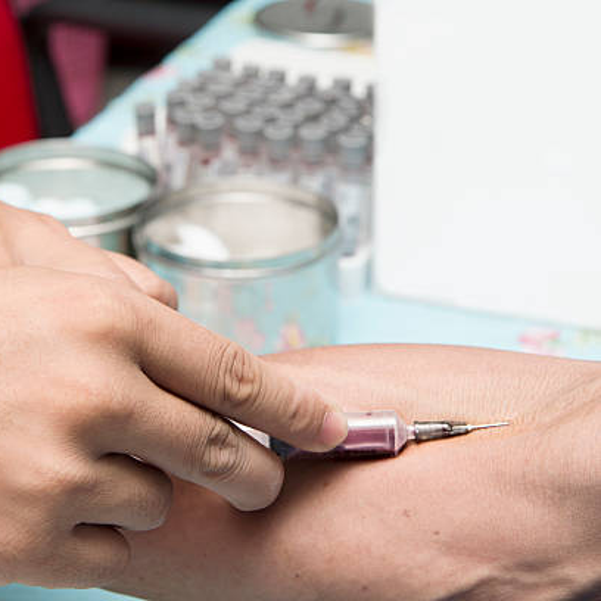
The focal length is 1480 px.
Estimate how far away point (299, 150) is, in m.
0.64
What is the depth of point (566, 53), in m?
0.55
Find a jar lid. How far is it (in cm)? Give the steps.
Position in the image: (239, 229)
Endpoints: (136, 230), (338, 227)
Apparent span = √((338 − 136)² + (230 − 227)²) = 202 px
Real span ≈ 8.0 cm
Distance from the camera = focal length × real span ÷ apparent span = 1480 × 8.0 ÷ 202 = 58.6 cm
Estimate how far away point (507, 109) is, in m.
0.57
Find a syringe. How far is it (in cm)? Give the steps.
Position in the image: (382, 436)
Endpoints: (273, 448), (508, 422)
Apparent span = √((508 − 273)² + (448 − 422)²) = 236 px
Real span ≈ 7.8 cm
Distance from the camera = focal length × real span ÷ apparent span = 1480 × 7.8 ÷ 236 = 48.9 cm
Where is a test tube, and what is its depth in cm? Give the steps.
Position in the image: (354, 209)
Endpoints: (352, 130), (355, 293)
Apparent span = √((355 − 352)² + (293 − 130)²) = 163 px
Real span ≈ 7.0 cm
Distance from the camera = focal length × real span ÷ apparent span = 1480 × 7.0 ÷ 163 = 63.6 cm
